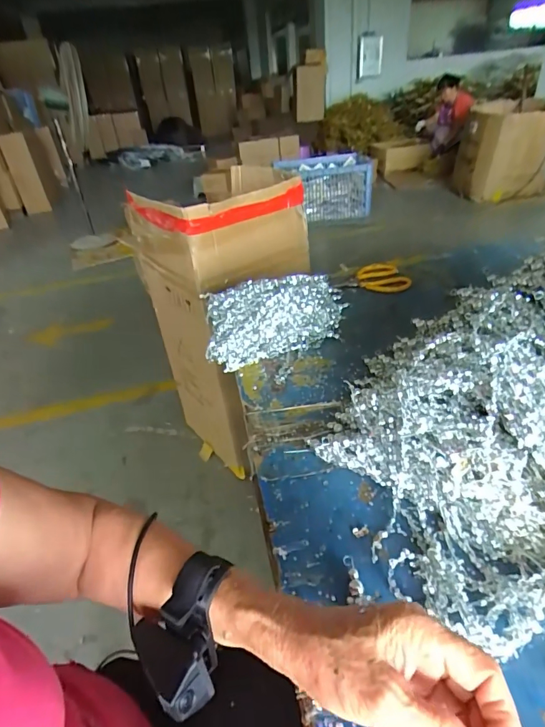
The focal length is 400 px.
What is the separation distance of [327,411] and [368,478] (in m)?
0.115

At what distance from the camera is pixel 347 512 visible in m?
0.388

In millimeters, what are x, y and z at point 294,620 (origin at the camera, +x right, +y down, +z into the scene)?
(13, 151, 237)

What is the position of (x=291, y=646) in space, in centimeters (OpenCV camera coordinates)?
(1.1, 15.9, 22.5)

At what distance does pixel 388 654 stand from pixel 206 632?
0.400ft

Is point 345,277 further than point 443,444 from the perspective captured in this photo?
Yes

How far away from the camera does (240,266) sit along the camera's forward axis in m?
0.945

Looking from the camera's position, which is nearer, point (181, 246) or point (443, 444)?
point (443, 444)

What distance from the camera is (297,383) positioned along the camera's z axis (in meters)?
0.563

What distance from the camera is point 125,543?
1.068 feet

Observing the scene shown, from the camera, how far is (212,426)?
1.298 metres

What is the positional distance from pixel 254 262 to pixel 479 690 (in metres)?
0.866

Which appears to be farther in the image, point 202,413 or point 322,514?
point 202,413

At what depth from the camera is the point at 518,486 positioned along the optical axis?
0.334 meters

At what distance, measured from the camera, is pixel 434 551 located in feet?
1.112

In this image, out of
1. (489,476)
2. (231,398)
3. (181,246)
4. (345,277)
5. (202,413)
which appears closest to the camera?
(489,476)

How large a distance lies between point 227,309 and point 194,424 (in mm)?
849

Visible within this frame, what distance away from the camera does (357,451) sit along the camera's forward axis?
41.9 cm

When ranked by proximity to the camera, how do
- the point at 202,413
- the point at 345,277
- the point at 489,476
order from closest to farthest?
the point at 489,476 < the point at 345,277 < the point at 202,413

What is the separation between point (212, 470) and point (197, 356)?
1.460ft

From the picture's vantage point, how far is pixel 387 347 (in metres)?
0.574

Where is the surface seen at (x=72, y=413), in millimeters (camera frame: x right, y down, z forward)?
(-879, 220, 1760)

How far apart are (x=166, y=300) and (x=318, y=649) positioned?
103.2 cm
